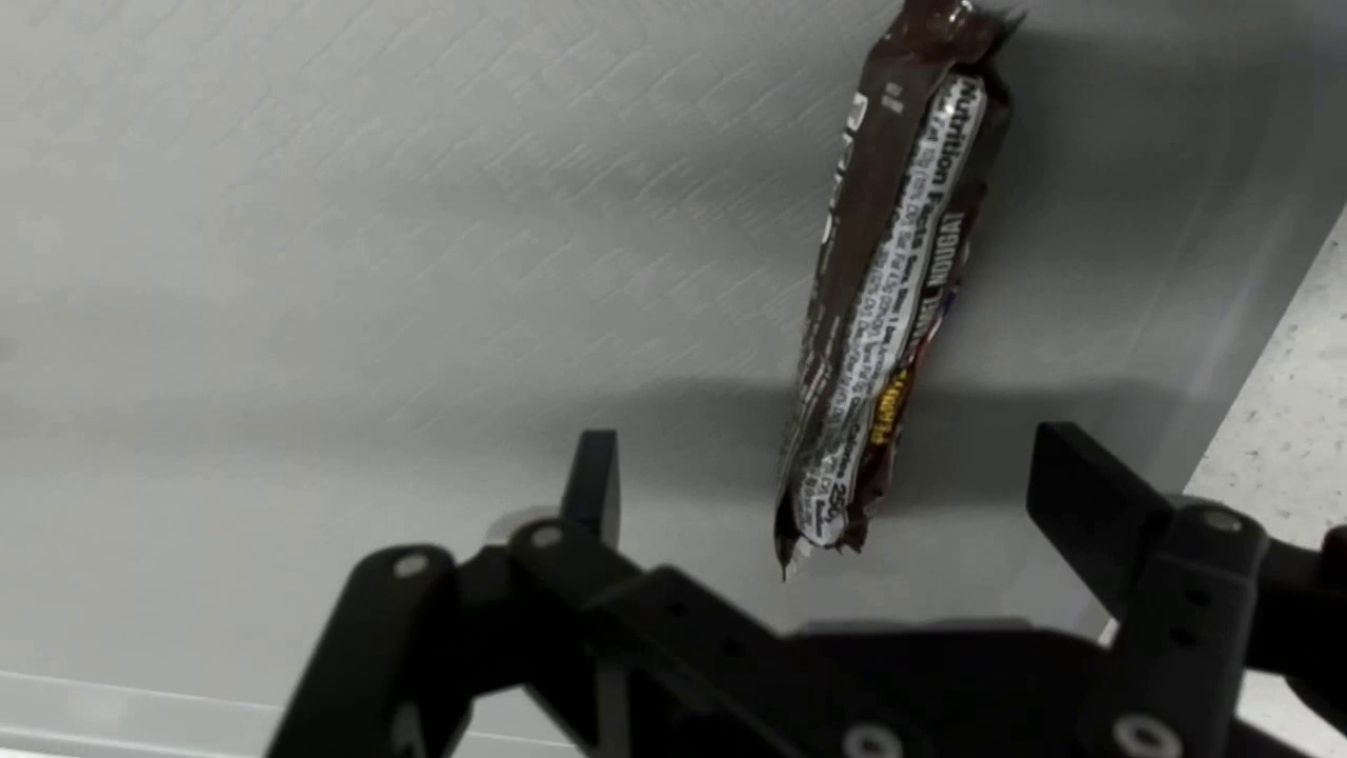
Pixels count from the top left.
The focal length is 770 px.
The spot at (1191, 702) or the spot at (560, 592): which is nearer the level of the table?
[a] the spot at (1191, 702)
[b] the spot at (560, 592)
b
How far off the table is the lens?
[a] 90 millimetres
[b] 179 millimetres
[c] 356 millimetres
b
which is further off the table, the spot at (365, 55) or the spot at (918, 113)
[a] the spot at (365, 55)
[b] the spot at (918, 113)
b
